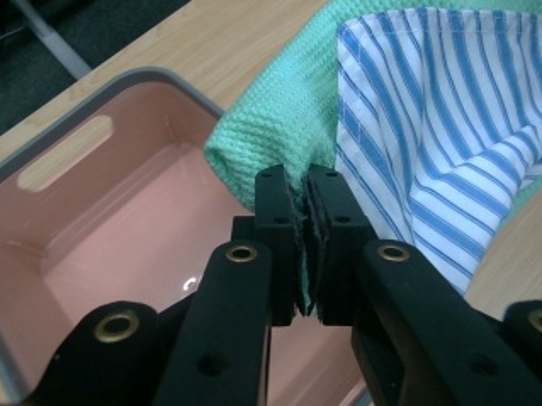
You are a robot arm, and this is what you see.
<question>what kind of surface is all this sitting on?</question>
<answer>a light wood-look tabletop</answer>
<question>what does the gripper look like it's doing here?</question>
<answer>It seems to be handling a cloth next to an open bin.</answer>
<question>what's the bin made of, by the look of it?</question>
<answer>It looks like smooth plastic.</answer>
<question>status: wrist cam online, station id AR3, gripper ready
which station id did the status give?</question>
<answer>AR3</answer>
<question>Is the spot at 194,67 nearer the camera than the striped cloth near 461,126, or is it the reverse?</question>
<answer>the striped cloth near 461,126</answer>
